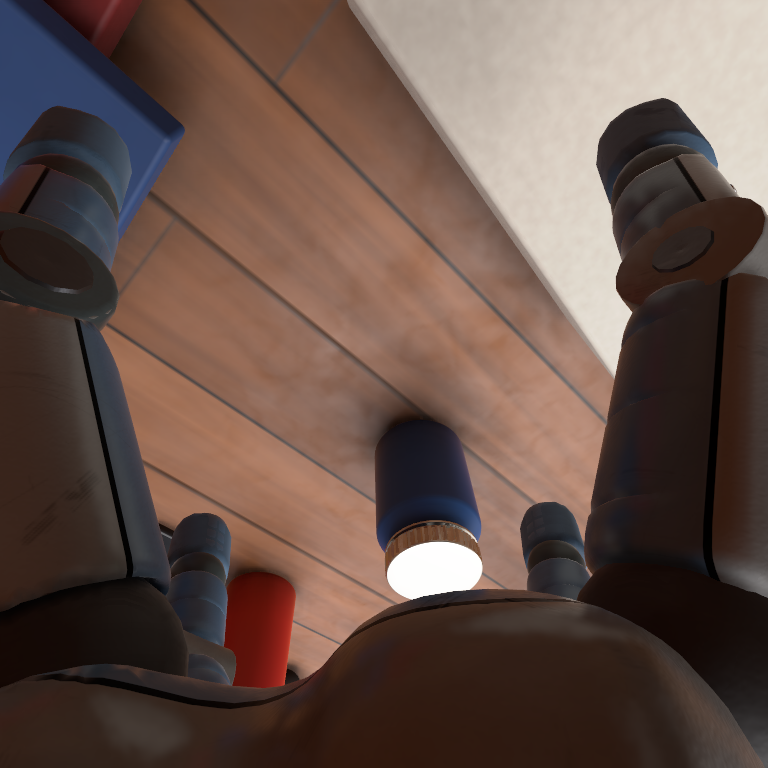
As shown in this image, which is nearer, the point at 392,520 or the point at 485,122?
the point at 485,122

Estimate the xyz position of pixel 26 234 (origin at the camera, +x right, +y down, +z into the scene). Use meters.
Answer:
(-0.051, -0.021, 0.071)

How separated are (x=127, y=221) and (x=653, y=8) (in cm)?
23.9

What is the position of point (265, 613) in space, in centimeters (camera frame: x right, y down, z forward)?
(-10.1, 19.6, 42.4)

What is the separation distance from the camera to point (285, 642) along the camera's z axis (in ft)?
1.387

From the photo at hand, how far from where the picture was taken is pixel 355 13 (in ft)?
0.706

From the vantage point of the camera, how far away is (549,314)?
325mm

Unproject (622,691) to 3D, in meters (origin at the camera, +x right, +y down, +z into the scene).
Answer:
(0.014, 0.018, 0.029)

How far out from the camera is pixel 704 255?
7.0cm

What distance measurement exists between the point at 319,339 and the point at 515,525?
24.5 centimetres

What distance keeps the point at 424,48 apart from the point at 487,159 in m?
0.043

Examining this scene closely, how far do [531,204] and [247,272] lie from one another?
177 millimetres

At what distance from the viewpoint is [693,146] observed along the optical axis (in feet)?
0.328

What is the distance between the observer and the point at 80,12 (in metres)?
0.212

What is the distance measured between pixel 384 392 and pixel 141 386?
0.170 metres

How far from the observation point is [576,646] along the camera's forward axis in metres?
0.031

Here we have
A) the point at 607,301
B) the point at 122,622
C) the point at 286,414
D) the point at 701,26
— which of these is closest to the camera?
the point at 122,622

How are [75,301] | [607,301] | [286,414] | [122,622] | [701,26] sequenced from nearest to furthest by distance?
[122,622] < [75,301] < [701,26] < [607,301] < [286,414]

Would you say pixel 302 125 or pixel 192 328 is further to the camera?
pixel 192 328

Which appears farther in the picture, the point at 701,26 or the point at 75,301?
the point at 701,26

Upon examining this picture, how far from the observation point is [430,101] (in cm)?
17.8

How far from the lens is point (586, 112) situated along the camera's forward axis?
0.181 metres

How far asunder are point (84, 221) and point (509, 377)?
0.302 meters
